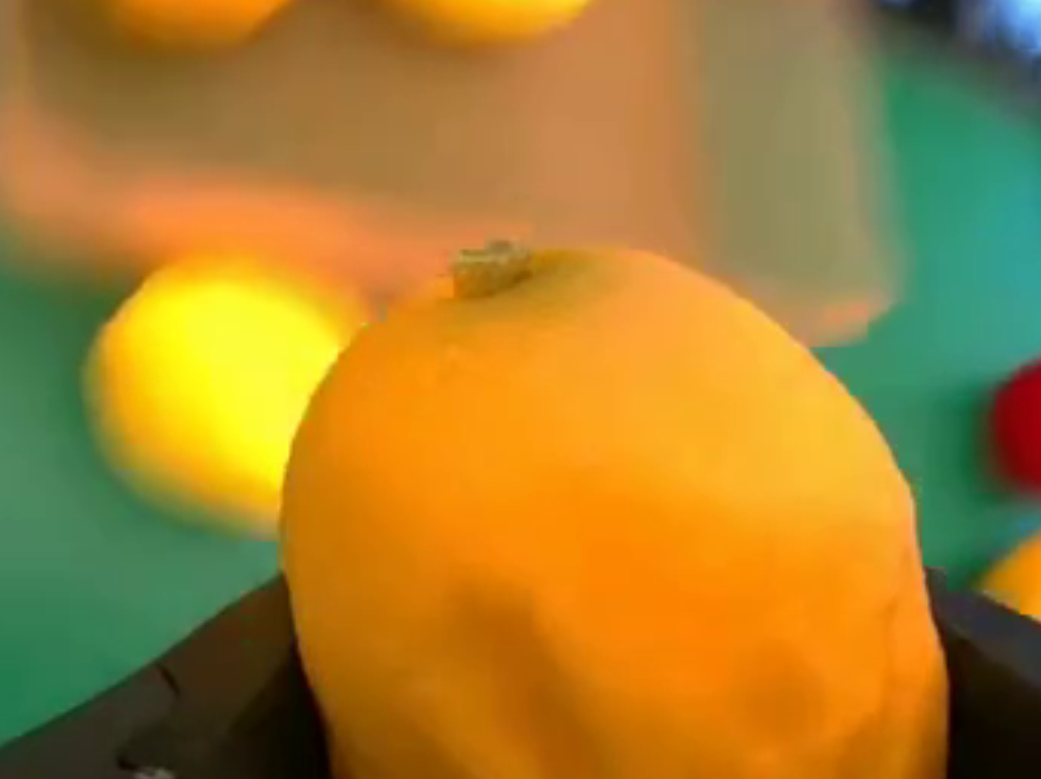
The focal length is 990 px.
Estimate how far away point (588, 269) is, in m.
0.085
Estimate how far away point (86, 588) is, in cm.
22.6
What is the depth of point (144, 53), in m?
0.256
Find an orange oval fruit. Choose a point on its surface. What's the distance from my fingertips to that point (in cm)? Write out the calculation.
Where the fingertips would meet: at (584, 589), depth ≈ 11.0 cm
Orange oval fruit: at (622, 655), depth ≈ 6.9 cm
Ahead = object depth - fingertip depth = 6.9 - 11.0 = -4.1 cm
Right of the fingertips ≈ -0.1 cm
Down from the fingertips ≈ -0.2 cm
Distance = √(ahead² + right² + down²) = √((-4.1)² + (-0.1)² + (-0.2)²) = 4.1 cm
